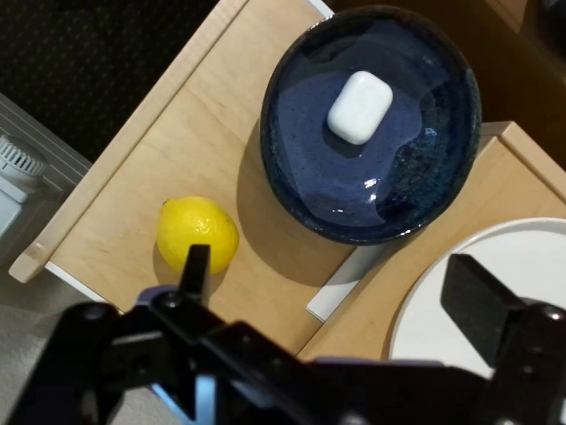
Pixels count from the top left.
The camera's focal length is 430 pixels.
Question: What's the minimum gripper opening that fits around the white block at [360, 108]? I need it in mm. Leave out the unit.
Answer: 43

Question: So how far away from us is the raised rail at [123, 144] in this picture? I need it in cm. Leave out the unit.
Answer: 39.1

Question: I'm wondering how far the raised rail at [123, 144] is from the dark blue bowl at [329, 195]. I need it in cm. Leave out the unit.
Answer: 19.2

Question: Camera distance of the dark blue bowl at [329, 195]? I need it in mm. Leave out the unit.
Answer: 394

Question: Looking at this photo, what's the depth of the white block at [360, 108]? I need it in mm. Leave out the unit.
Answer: 369

